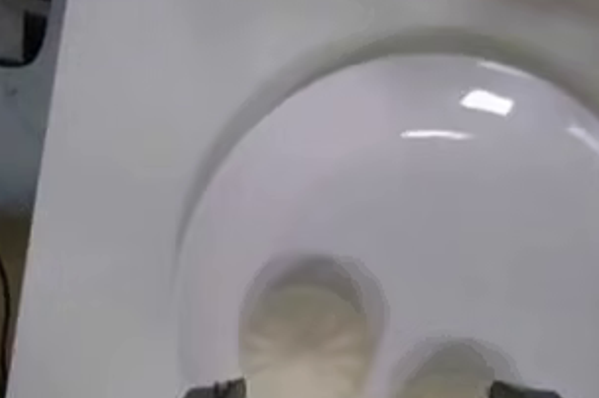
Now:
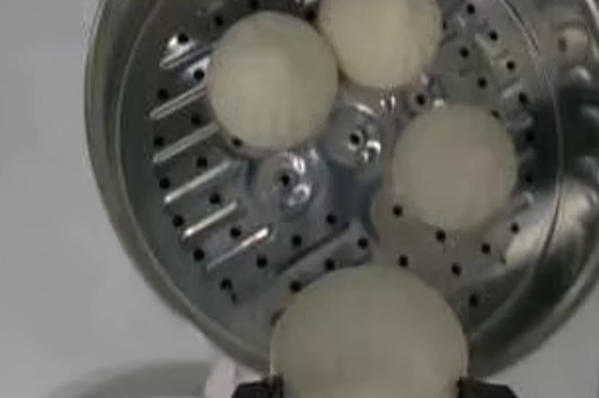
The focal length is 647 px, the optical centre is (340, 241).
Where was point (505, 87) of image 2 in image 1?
out of view
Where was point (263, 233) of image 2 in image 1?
out of view
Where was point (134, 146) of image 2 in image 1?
out of view
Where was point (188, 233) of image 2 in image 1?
out of view
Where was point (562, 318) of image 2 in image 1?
out of view
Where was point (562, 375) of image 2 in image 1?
out of view
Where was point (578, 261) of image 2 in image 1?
out of view
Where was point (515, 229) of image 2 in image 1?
out of view
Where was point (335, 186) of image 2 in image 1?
out of view
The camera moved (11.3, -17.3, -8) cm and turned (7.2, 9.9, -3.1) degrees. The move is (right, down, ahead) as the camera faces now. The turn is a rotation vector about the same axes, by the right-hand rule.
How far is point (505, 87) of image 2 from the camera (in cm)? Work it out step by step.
In image 1: out of view, so can't triangulate
Depth by eye ≈ 43.1 cm
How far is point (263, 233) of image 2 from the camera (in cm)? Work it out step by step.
In image 1: out of view, so can't triangulate
Depth by eye ≈ 38.5 cm
